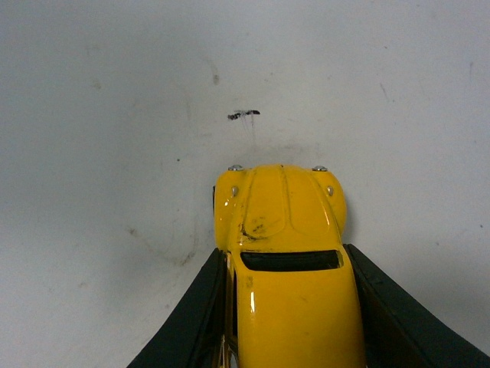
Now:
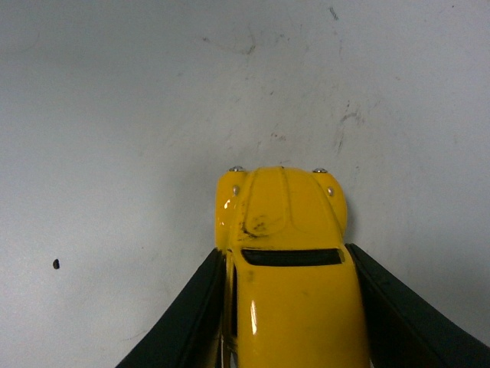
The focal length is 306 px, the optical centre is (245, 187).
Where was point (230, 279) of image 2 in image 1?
moved
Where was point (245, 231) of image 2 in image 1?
moved
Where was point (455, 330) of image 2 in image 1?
on the gripper
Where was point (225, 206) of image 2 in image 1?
moved
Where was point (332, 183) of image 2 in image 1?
moved
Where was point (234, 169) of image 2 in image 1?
moved
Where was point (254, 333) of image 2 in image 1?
moved
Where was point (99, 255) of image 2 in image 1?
out of view
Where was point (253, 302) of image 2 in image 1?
moved
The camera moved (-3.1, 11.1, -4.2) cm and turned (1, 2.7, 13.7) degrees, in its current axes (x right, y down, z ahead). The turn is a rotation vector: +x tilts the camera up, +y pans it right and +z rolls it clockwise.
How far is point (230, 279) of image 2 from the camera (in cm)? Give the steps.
In image 1: it moved, so can't triangulate
Estimated depth ≈ 8.6 cm
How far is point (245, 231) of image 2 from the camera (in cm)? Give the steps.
In image 1: it moved, so can't triangulate
Estimated depth ≈ 9.2 cm
